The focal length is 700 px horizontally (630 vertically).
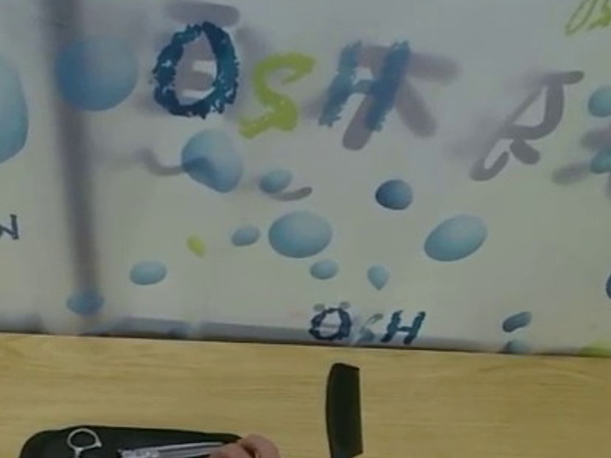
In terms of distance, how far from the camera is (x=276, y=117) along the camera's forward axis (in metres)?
0.555

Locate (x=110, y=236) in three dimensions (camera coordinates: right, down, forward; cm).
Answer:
(-17.9, 0.7, 63.2)

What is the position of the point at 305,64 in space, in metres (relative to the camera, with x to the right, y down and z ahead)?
(-0.002, -0.132, 0.536)

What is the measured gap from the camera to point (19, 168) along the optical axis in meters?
0.559

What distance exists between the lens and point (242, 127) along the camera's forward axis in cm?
55.6

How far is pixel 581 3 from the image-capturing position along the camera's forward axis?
1.760 feet

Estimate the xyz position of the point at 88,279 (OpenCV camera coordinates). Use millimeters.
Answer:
(-210, 54, 659)

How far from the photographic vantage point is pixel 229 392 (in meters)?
0.677

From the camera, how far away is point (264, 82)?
0.532m

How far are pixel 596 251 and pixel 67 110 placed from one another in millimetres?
508

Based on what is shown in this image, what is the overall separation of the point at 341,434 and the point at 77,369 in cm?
26.9

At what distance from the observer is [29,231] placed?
1.995 feet

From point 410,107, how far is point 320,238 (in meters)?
0.163

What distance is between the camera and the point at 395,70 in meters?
0.557

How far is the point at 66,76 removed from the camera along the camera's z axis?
50.3cm
